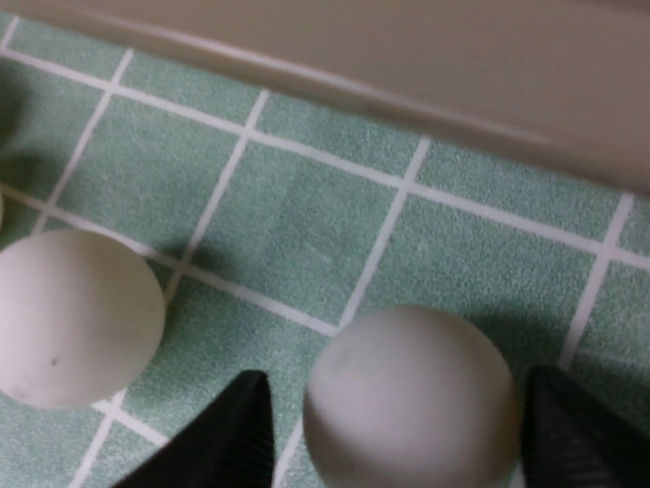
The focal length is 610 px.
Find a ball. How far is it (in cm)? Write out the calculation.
Pixel: (411, 397)
Opposite edges: (305, 396), (516, 396)
Apparent size = 516 − 305 = 211 px
Real size ≈ 3.7 cm
Depth = focal length × real size / apparent size = 610 × 3.7 / 211 = 10.7 cm
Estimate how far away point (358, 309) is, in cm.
14.9
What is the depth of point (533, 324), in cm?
13.6
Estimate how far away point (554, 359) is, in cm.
13.3
